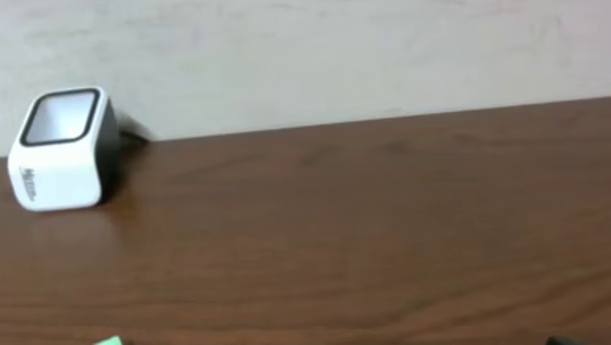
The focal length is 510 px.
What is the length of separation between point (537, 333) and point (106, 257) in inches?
12.46

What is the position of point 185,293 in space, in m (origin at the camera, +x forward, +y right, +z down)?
(0.359, -0.087, 0.087)

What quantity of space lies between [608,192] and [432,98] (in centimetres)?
21.6

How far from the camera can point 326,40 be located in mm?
553

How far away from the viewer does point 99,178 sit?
0.462 metres

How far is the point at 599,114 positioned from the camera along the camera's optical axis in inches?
21.85

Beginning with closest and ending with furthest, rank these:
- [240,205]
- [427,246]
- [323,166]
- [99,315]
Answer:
[99,315], [427,246], [240,205], [323,166]

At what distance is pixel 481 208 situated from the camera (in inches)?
16.58

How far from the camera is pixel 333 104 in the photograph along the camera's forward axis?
58.7 centimetres

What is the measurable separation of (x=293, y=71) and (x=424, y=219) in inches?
9.39

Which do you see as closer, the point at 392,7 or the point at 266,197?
the point at 266,197

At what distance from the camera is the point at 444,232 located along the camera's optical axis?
1.303ft

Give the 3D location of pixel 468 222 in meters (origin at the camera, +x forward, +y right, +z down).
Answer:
(0.405, 0.126, 0.040)

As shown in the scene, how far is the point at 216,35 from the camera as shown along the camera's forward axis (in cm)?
54.6

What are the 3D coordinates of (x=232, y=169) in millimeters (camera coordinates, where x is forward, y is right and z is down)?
(522, -76, -3)

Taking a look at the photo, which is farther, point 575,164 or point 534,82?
point 534,82

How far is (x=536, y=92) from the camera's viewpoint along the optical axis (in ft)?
1.930

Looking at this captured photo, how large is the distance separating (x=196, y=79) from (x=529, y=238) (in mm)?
372

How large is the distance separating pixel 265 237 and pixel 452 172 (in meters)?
0.186

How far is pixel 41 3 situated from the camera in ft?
1.720

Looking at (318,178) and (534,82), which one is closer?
(318,178)

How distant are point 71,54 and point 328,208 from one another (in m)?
0.336

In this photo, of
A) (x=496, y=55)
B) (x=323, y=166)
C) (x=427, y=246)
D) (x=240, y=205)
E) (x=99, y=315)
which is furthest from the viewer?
(x=496, y=55)
